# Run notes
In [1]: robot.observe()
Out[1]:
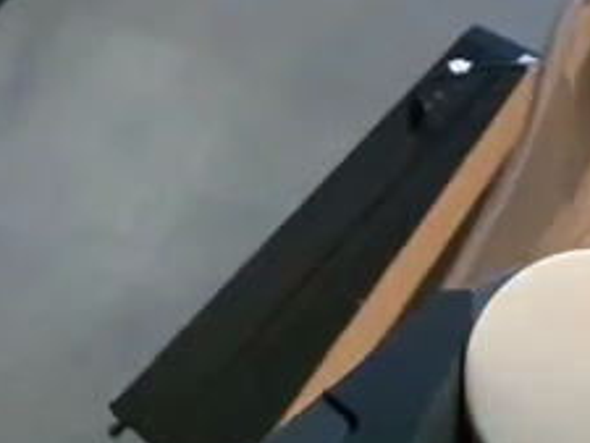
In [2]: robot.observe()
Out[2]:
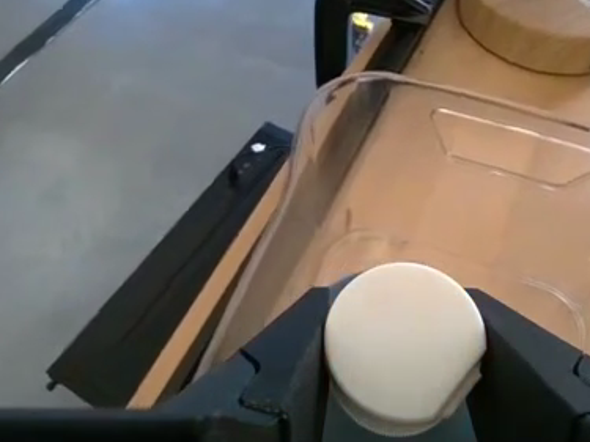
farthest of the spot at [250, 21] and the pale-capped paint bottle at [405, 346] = the spot at [250, 21]
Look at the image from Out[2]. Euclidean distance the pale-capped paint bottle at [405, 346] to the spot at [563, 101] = 0.32 m
